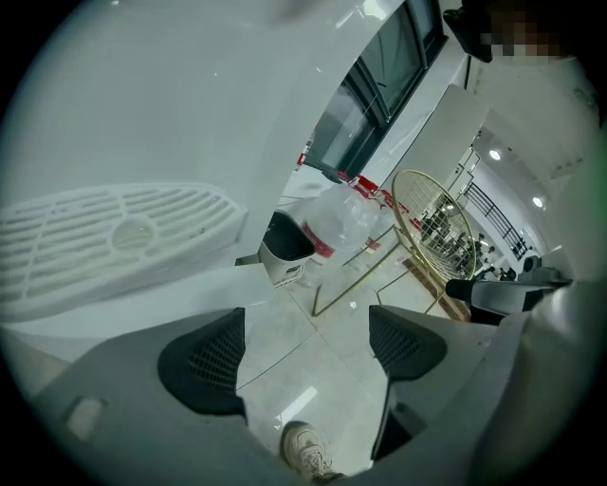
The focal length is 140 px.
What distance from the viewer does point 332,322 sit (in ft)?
1.899

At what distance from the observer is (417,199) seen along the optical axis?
1007 mm

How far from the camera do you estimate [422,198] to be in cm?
97.6

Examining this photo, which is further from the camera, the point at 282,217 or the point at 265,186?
the point at 282,217

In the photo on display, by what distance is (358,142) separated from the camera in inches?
47.02

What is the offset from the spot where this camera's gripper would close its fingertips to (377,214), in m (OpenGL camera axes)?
(0.247, 0.140, -0.360)

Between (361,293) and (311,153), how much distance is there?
1095 millimetres

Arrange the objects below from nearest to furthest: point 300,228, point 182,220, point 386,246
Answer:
point 182,220 < point 300,228 < point 386,246

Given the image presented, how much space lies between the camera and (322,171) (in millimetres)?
1040

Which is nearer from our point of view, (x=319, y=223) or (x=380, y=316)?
(x=380, y=316)

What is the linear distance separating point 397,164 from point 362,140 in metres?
0.407

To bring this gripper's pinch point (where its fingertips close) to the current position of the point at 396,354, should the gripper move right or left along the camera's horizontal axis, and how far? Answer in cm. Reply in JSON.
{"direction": "right", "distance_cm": 3.8}

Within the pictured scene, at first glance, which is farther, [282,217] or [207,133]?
[282,217]

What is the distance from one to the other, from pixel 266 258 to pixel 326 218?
0.256 metres

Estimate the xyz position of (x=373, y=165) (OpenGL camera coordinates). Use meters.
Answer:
(0.629, 0.688, -1.178)

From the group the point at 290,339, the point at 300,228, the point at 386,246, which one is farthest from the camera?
the point at 386,246

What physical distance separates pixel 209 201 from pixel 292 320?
54.4 centimetres

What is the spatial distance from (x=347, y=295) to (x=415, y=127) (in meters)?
1.475

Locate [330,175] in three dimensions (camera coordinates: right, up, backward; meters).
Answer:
(0.179, 0.462, -0.971)

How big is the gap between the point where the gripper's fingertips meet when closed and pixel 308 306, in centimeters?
53.7

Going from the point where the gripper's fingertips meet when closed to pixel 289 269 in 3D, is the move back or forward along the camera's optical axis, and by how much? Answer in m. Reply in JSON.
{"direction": "forward", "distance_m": 0.354}

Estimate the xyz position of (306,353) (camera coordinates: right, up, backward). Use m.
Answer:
(0.005, -0.405, -0.429)

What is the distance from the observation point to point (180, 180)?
2.68 inches

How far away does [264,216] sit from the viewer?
113 millimetres

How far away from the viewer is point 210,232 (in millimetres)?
70

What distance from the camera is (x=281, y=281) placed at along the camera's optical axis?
501 mm

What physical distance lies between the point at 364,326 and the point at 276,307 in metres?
0.467
